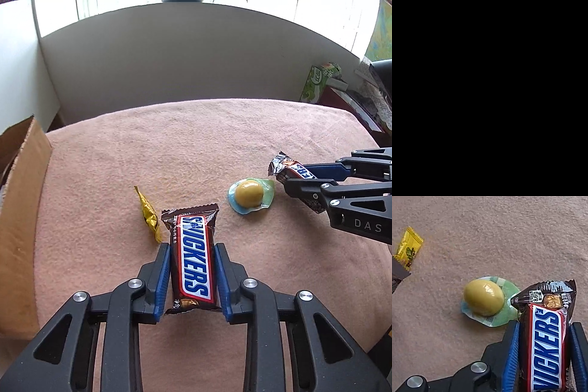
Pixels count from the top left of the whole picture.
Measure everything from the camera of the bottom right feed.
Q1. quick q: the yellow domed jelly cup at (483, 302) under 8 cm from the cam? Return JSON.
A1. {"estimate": false}

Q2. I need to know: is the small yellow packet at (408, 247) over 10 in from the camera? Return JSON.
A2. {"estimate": false}

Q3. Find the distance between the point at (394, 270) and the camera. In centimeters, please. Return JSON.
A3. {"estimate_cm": 14.8}

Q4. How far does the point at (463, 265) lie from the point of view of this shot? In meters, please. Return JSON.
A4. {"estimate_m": 0.181}

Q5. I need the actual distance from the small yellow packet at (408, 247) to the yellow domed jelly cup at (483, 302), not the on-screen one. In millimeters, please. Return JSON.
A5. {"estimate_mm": 96}

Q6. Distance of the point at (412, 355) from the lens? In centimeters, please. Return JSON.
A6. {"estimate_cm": 16.0}

